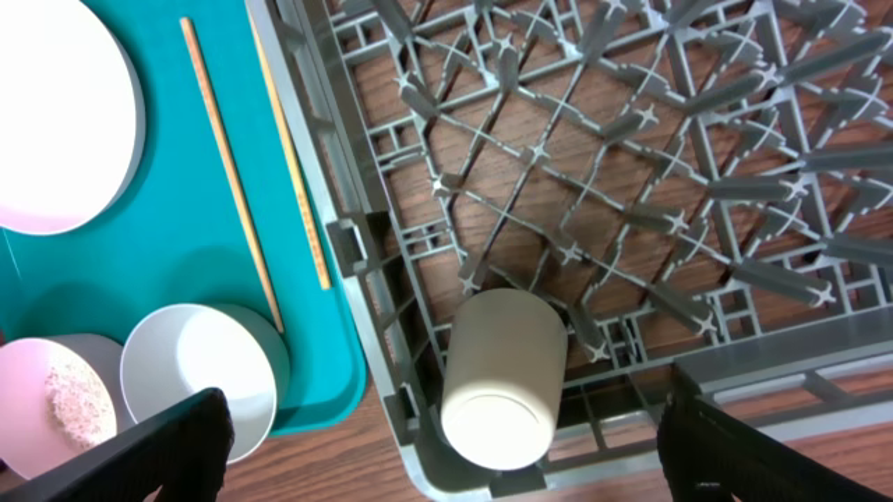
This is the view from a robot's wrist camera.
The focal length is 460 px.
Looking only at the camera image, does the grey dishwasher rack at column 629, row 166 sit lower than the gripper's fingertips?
No
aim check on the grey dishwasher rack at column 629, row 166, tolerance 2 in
No
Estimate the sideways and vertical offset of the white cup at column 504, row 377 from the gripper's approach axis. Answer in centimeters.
2.9 cm right, 7.5 cm down
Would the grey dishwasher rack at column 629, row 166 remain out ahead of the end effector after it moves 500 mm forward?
No
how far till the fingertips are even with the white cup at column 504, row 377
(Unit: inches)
Approximately 3.9 in
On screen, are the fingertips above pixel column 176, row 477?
Yes
